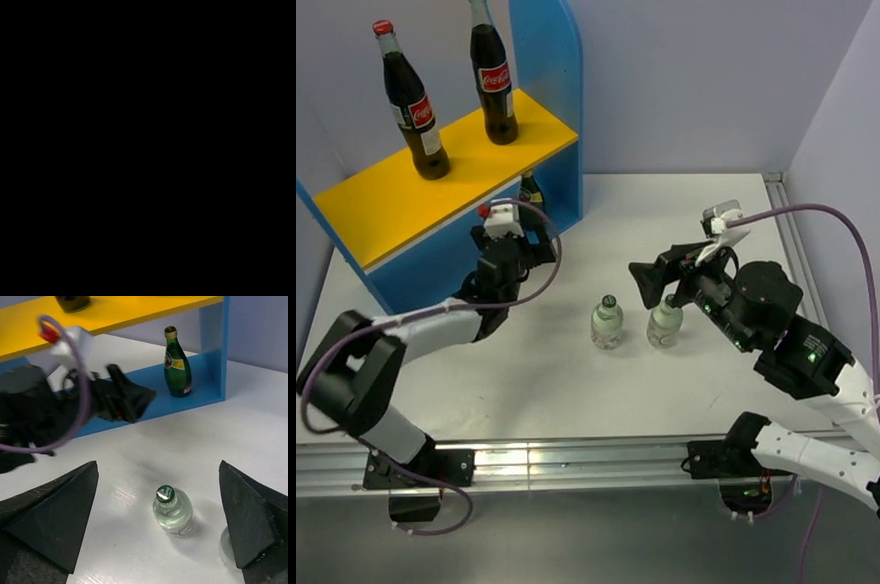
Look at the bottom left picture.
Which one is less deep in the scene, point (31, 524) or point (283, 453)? point (31, 524)
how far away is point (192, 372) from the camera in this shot 68.3 cm
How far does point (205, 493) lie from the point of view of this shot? 49.0 cm
